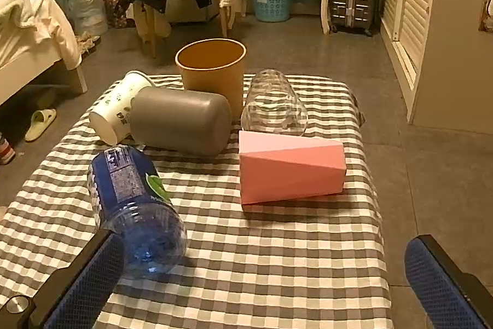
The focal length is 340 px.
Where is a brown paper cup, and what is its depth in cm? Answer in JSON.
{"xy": [219, 76], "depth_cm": 38.4}
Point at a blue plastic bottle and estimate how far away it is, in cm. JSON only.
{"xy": [128, 195], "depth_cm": 24.1}
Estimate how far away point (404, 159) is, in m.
1.186
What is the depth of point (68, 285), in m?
0.071
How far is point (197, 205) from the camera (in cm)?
32.3
